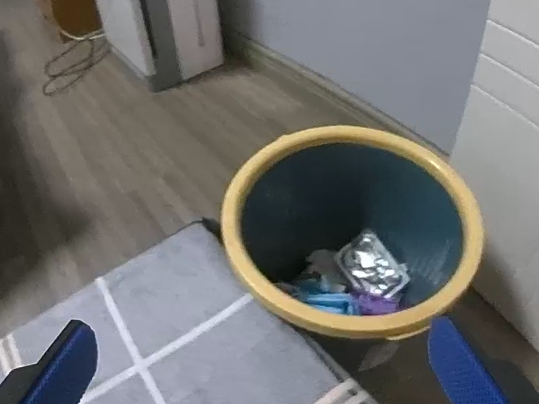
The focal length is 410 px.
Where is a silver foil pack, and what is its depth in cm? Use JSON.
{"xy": [374, 273], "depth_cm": 55.0}
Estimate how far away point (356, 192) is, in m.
0.528
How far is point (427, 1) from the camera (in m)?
0.581
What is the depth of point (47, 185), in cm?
83.7
